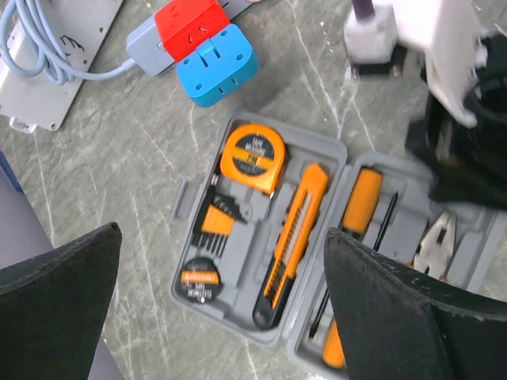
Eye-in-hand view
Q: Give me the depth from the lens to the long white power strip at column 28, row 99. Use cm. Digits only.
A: 37.6
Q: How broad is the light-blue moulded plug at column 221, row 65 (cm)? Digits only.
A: 6.4
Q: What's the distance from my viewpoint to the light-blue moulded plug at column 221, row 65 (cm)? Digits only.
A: 27.6
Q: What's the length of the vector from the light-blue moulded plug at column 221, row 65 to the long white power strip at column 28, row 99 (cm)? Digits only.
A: 24.1
